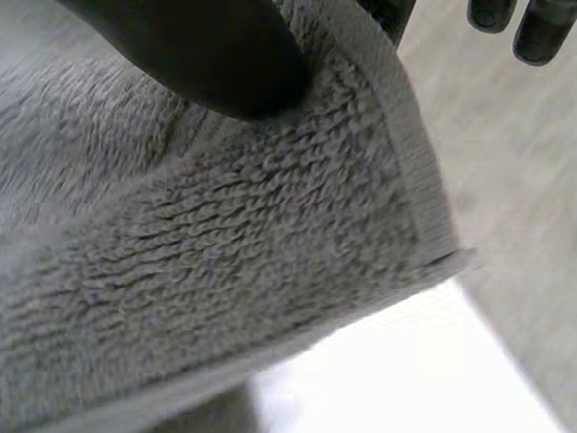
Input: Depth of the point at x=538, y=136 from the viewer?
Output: 58.7cm
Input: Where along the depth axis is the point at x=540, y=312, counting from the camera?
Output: 59.5cm
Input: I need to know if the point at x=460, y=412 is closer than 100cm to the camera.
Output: yes
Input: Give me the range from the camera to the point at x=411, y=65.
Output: 68.3cm
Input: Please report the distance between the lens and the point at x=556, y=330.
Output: 58.5cm
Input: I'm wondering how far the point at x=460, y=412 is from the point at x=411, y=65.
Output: 43.6cm
